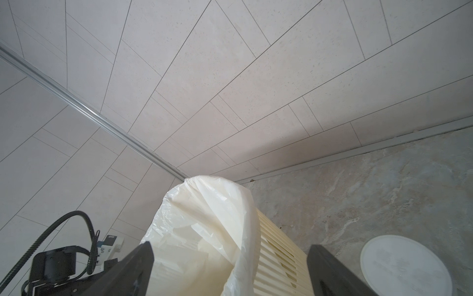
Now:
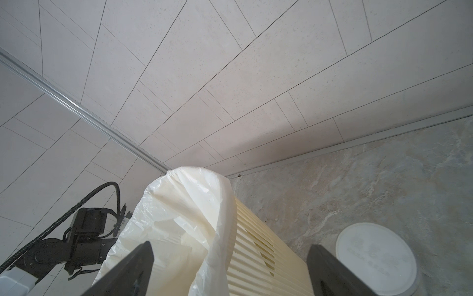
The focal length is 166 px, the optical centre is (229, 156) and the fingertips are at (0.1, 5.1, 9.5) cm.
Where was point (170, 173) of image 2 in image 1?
[188, 181]
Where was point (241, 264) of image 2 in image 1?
[265, 276]
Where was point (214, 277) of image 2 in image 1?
[242, 291]
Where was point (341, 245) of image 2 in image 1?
[366, 257]
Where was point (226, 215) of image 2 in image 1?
[250, 228]
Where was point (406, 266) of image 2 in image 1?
[440, 283]
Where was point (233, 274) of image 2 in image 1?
[258, 286]
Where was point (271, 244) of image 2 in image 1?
[292, 254]
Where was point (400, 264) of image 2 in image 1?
[434, 281]
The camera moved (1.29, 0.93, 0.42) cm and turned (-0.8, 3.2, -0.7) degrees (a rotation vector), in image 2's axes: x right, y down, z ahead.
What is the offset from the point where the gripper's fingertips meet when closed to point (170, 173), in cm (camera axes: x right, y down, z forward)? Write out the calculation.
Same point in image 1: (188, 181)
Lens distortion: small
With the camera's turn undone = (188, 181) rotated by (0.8, -3.2, 0.7) degrees = (178, 178)
Disparity in x = 178 - 170 = 8 px, too small to triangulate
Depth ≈ 30.2 cm
Right of the camera ≈ -10.7 cm
Down from the camera ≈ 2.8 cm
From the fingertips = (right, down, depth) - fingertips = (-10.7, 2.8, 30.2) - (0.1, 5.1, 9.5) = (-10.8, -2.3, 20.7) cm
Between the fingers? no
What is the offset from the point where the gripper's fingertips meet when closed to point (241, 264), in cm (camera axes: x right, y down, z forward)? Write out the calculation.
Same point in image 1: (265, 276)
Lens distortion: small
With the camera's turn undone = (265, 276) rotated by (0.8, -3.2, 0.7) degrees = (254, 272)
Disparity in x = 254 - 241 = 13 px
Pixels from centre = 254 - 229 = 25 px
Depth = (focal length × move right - pixels from centre × move ahead) / disparity = (166 × 1.29 - 25 × 0.42) / 13 = (214.14 - 10.5) / 13 = 203.64 / 13 = 15.7 cm
Right of the camera ≈ 1.1 cm
Down from the camera ≈ 9.5 cm
From the fingertips = (right, down, depth) - fingertips = (1.1, 9.5, 15.7) - (0.1, 5.1, 9.5) = (1.0, 4.4, 6.2) cm
Between the fingers? no
